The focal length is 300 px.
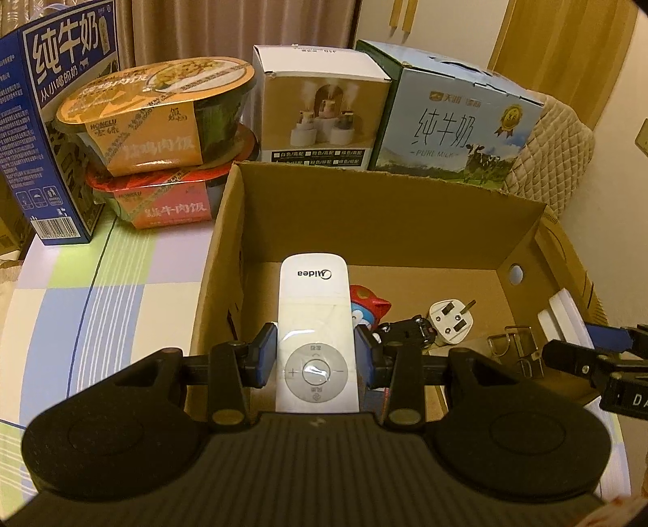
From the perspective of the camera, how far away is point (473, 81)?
0.908 ft

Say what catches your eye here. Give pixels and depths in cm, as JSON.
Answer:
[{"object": "white Midea remote", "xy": [313, 337], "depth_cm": 14.9}, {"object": "open cardboard box", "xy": [389, 215], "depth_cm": 27.3}]

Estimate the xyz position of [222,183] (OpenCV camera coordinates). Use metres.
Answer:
(-0.096, -0.075, 0.290)

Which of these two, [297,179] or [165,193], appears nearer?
[297,179]

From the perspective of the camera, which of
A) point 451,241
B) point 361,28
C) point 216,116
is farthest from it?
point 361,28

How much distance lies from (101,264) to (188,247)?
115 mm

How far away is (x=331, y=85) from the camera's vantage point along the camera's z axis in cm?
25.8

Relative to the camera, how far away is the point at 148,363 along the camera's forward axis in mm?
80

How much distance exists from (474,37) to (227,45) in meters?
0.931

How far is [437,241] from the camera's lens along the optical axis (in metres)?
0.305

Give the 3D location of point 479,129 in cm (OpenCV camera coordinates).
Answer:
(21.5, -17.0, 33.3)

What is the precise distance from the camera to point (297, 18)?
2.890 feet

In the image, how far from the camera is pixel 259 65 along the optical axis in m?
0.250

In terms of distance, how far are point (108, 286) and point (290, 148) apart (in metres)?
0.254

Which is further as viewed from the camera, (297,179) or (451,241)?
(451,241)

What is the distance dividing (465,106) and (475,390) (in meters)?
0.347

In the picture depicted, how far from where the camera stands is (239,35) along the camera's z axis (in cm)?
89.8

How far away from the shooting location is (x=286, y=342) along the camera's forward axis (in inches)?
5.83
